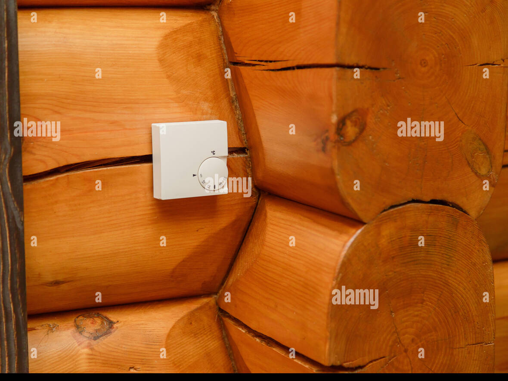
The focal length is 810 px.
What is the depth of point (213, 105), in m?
0.81
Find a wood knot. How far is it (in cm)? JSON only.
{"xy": [476, 153], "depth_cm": 75.8}
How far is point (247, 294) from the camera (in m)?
0.81
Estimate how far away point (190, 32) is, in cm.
79.7
